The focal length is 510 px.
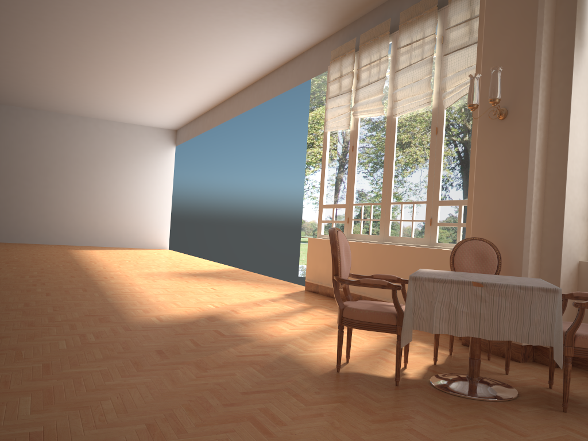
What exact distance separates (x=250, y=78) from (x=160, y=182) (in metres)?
7.32

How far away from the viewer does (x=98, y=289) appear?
6.39 m

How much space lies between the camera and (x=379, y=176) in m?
6.48

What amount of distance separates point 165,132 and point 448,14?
12896mm

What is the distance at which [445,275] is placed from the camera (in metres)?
3.09

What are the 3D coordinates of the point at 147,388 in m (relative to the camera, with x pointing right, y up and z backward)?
(-0.78, -0.86, -2.71)

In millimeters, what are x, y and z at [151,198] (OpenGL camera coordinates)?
(-4686, 911, -16723)

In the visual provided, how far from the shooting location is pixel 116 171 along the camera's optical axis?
1622 centimetres

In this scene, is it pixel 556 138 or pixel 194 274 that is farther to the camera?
pixel 194 274

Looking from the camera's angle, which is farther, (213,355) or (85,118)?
(85,118)

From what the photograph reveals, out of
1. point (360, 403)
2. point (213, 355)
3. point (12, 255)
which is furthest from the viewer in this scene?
point (12, 255)

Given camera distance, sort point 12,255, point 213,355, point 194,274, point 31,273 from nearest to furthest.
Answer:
point 213,355 < point 31,273 < point 194,274 < point 12,255

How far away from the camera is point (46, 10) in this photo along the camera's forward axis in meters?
7.75

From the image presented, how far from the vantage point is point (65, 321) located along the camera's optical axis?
4.30 m

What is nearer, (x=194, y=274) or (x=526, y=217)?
(x=526, y=217)

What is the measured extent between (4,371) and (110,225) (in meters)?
14.0

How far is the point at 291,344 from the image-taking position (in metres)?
3.99

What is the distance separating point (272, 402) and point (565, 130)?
294cm

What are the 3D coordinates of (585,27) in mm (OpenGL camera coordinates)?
(2201, 1503, -3837)

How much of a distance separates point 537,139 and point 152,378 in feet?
10.6

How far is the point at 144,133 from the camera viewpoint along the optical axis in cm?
1659

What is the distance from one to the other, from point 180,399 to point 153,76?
9632 millimetres

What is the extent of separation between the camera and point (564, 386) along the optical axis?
2757mm
